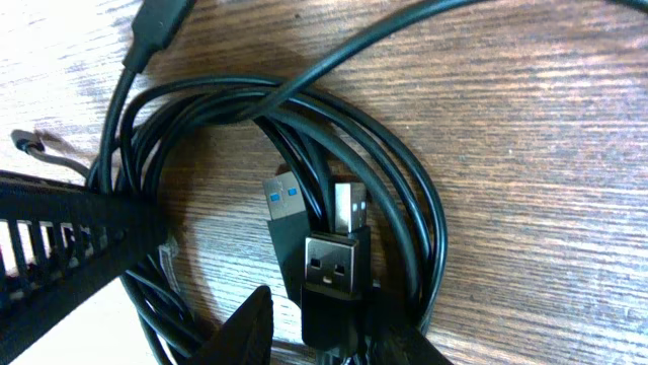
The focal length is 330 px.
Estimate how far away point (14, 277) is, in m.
0.088
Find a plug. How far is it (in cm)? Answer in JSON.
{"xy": [160, 15], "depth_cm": 9.9}
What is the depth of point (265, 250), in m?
0.116
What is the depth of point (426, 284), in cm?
9.0
